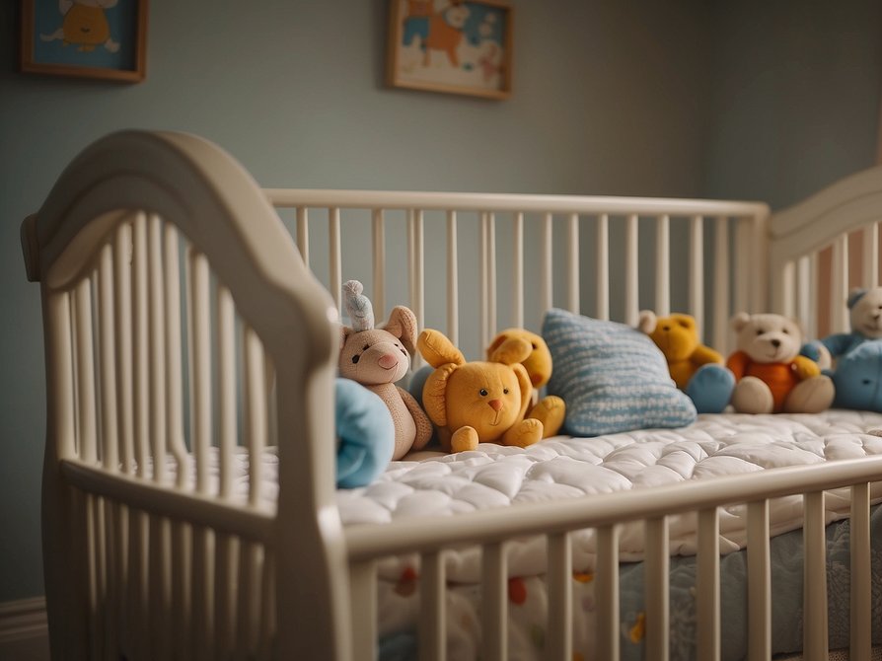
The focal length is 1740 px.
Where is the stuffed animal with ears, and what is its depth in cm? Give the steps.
Location: (383, 364)
Opposite edges: (352, 280), (414, 448)
Apparent size = √((414 − 352)² + (448 − 280)²) = 179 px
Physical size ≈ 32.3 cm
Depth = focal length × physical size ÷ apparent size = 1740 × 32.3 ÷ 179 = 314.0 cm
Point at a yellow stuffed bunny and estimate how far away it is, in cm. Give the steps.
Location: (478, 394)
Opposite edges: (416, 346), (539, 440)
Apparent size = √((539 − 416)² + (440 − 346)²) = 155 px
Physical size ≈ 29.1 cm
Depth = focal length × physical size ÷ apparent size = 1740 × 29.1 ÷ 155 = 326.7 cm
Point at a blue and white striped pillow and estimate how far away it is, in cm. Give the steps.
Location: (611, 377)
Opposite edges: (541, 330), (681, 426)
Apparent size = √((681 − 541)² + (426 − 330)²) = 170 px
Physical size ≈ 34.6 cm
Depth = focal length × physical size ÷ apparent size = 1740 × 34.6 ÷ 170 = 354.1 cm
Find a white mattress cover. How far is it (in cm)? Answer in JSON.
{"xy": [629, 473], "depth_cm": 287.0}
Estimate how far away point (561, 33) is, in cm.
451.0
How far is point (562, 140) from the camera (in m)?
4.546
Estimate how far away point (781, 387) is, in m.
3.797
